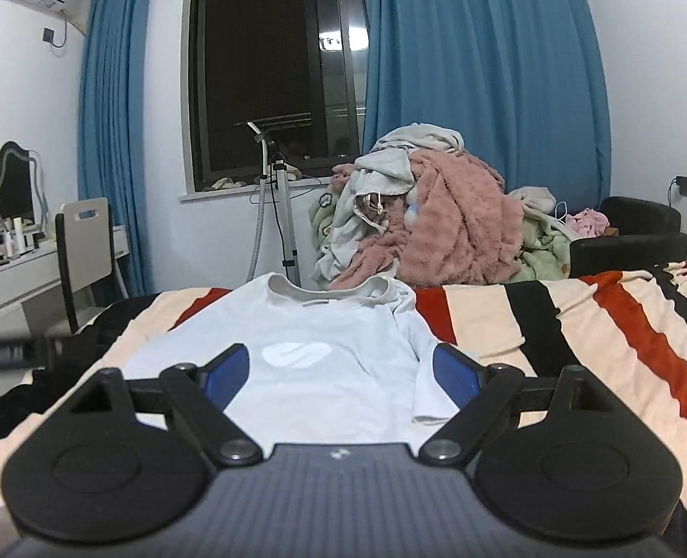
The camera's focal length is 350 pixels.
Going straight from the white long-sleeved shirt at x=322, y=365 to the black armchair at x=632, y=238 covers 124.1 cm.
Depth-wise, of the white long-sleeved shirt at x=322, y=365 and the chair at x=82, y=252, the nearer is the white long-sleeved shirt.
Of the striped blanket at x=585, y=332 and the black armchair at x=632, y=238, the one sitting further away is the black armchair.
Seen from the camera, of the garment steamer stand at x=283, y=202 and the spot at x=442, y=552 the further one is the garment steamer stand at x=283, y=202.
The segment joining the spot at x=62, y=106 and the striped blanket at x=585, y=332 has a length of 241.0 cm.
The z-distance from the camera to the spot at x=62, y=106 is 131.1 cm.
